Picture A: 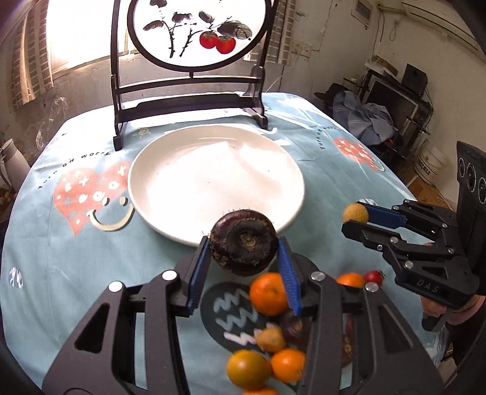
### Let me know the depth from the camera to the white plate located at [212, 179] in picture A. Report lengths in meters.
I'd estimate 0.281 metres.

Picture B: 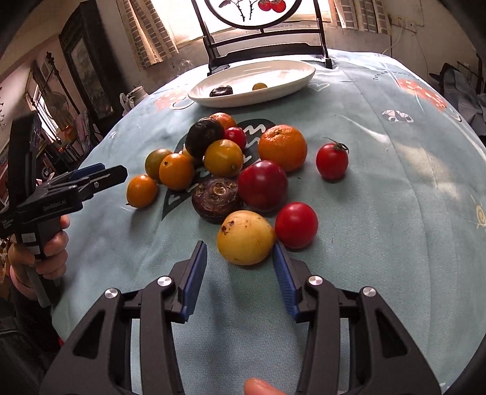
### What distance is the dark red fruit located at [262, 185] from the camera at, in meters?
0.132 metres or so.

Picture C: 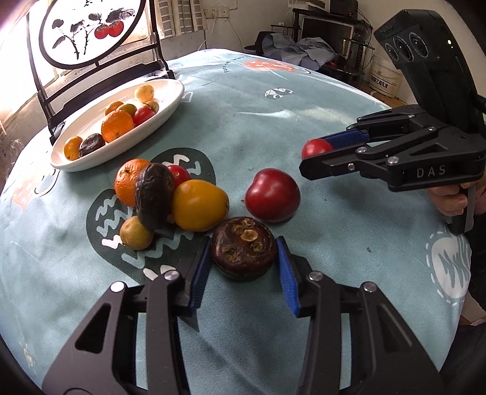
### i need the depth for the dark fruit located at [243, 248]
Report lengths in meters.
Approximately 0.106 metres.

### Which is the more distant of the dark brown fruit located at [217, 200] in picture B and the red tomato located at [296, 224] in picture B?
The dark brown fruit lies farther out.

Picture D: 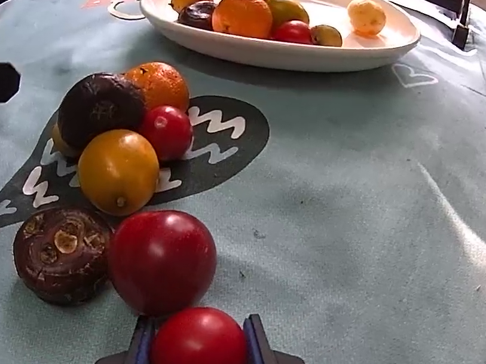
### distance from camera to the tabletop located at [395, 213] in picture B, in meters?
That's 0.109 metres.

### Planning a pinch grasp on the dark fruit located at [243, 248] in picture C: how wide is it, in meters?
About 0.041 metres, judging by the image.

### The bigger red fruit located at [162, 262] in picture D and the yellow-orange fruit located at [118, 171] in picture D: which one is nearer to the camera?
The bigger red fruit, I think.

